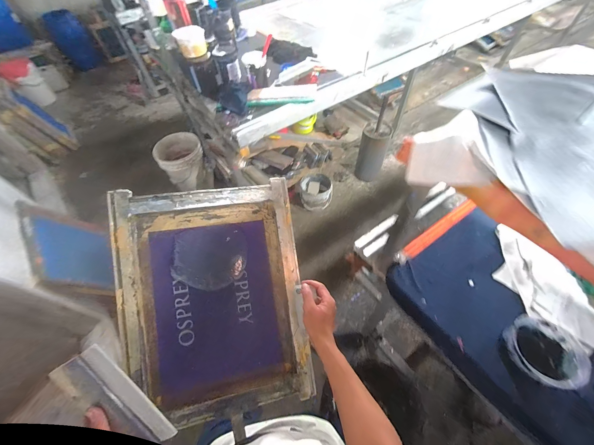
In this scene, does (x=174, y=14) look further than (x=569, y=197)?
Yes

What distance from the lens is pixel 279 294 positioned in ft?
1.949

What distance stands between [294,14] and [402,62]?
3.830 feet

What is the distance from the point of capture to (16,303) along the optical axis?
3.455 feet

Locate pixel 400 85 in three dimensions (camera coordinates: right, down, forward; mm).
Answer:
(996, -1325, 2454)

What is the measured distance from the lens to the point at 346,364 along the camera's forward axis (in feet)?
1.514

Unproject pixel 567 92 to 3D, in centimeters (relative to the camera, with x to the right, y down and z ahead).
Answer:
(46.3, -22.4, 43.7)

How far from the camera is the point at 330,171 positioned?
213.5 cm

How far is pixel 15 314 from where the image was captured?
107.1cm

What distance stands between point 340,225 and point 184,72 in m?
1.369

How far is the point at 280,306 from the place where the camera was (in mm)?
591

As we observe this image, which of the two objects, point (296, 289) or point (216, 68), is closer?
point (296, 289)

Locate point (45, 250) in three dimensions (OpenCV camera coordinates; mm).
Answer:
(-1264, 142, 1281)

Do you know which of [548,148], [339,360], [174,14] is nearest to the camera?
[548,148]

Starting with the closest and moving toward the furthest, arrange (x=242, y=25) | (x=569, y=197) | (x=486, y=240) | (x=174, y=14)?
(x=569, y=197) < (x=486, y=240) < (x=174, y=14) < (x=242, y=25)

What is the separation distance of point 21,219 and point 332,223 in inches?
68.98

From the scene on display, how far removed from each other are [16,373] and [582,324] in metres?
2.078

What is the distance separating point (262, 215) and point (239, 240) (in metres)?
0.081

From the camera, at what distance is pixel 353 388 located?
1.445 feet

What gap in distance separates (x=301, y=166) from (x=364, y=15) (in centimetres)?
140.8

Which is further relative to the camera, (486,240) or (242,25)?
(242,25)

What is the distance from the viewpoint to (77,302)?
1256 millimetres

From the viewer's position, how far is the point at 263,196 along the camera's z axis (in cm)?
59.9
